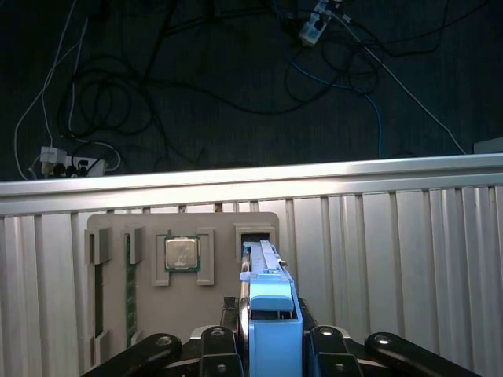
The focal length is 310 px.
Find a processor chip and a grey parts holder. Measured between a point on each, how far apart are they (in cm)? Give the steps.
Processor chip: at (182, 249), depth ≈ 32.3 cm
Grey parts holder: at (138, 298), depth ≈ 33.2 cm
Gap across the image ≈ 7.4 cm
Depth gap = 33.2 - 32.3 = 0.9 cm
Straight-line distance = sqrt(gap across the image^2 + depth gap^2) = sqrt(7.4^2 + 0.9^2) = 7.5 cm
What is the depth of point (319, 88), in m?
1.190
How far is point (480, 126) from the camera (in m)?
1.199
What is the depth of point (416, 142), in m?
1.196
